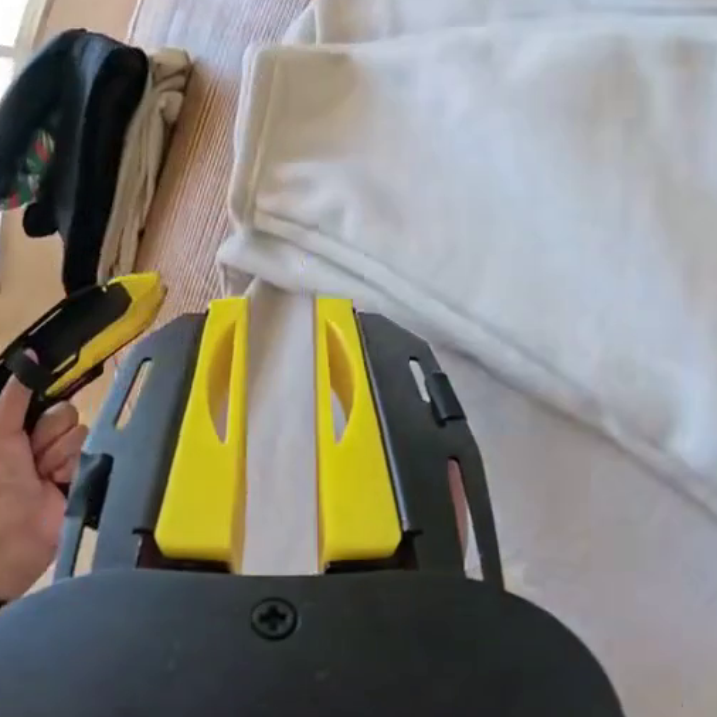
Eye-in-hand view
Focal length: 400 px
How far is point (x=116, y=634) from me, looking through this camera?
4.0cm
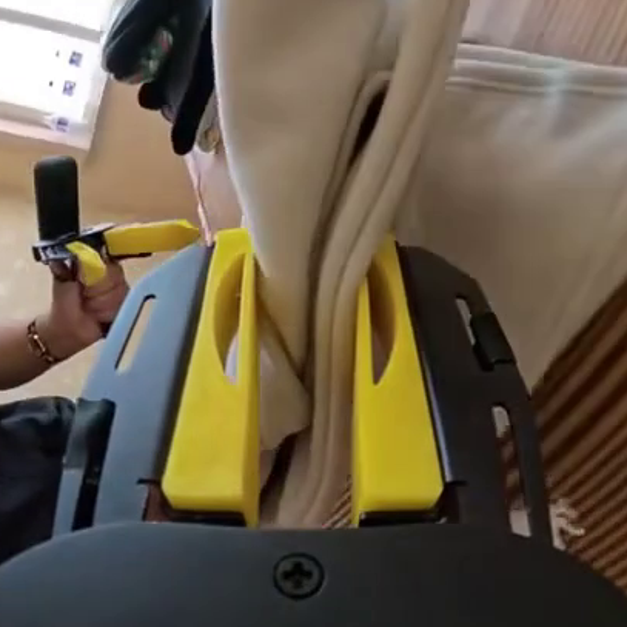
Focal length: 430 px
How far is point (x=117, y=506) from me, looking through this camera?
6.2cm
